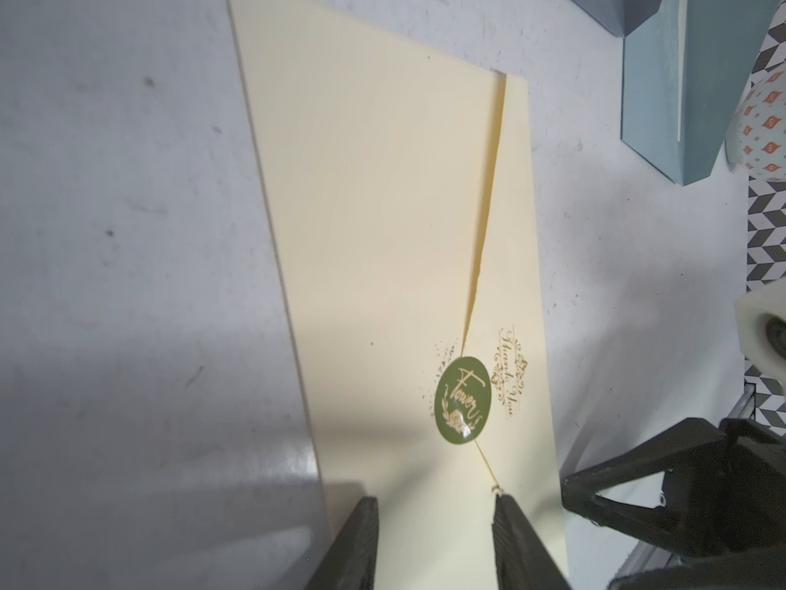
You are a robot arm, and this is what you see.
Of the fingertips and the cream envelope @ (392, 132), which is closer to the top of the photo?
The cream envelope @ (392, 132)

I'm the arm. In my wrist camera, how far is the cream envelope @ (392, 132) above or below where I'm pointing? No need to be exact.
Up by 4 inches

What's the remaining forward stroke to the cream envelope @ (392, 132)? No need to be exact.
Roughly 2 inches

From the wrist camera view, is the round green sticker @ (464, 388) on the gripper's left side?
No

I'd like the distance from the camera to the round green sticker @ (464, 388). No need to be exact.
Roughly 5 inches

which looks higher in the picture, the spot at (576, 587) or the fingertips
The fingertips

